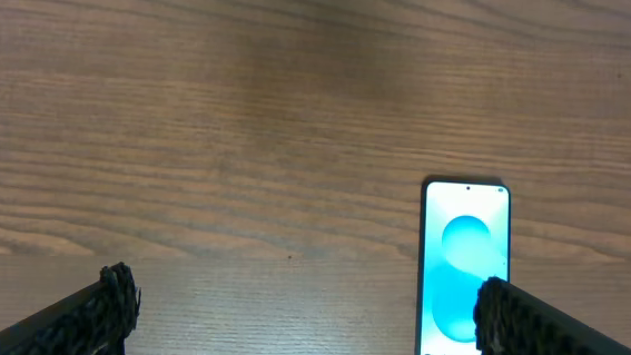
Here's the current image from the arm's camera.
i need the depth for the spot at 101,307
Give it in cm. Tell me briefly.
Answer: 8.3 centimeters, roughly.
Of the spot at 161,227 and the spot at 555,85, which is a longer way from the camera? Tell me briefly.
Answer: The spot at 555,85 is farther.
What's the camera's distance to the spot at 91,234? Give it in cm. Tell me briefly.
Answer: That's 27.5 centimeters.
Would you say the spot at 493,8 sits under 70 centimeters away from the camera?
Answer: Yes
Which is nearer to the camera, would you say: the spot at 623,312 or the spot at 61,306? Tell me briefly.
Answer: Closer: the spot at 61,306
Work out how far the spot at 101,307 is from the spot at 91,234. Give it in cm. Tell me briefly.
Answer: About 22.9 centimeters, straight-line.
